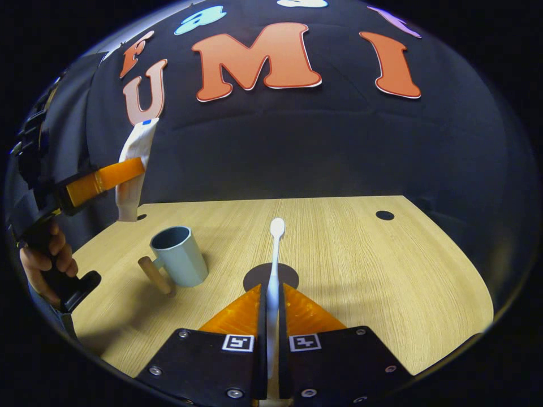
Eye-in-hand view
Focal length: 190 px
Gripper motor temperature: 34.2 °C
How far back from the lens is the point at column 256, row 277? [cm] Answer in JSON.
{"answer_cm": 28.5}
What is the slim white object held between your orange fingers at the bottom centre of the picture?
It is a toothbrush.
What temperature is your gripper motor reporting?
My gripper motor is reporting 34.2 °C.
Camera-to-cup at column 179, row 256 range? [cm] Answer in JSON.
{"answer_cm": 23.7}
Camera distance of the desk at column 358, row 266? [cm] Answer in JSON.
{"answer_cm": 27.7}
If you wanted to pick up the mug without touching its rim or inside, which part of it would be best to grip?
Handle
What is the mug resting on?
The wooden tabletop
